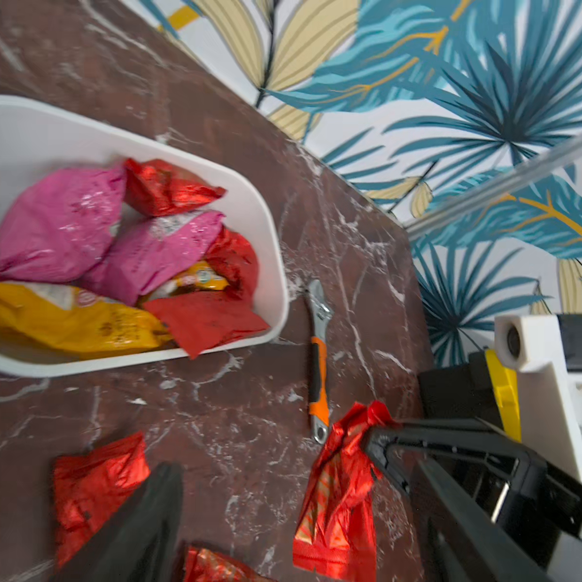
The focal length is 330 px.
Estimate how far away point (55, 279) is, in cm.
20.6
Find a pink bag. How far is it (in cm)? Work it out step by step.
Location: (58, 227)
Opposite edges: (44, 177), (48, 282)
Size in the image = √((48 − 44)² + (282 − 177)²) = 105 px
Physical size ≈ 7.0 cm
Distance = focal length × physical size / size in the image = 330 × 7.0 / 105 = 22.0 cm
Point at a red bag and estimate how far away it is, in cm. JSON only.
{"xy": [333, 540], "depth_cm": 18.7}
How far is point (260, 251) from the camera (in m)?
0.35
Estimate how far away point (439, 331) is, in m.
0.80
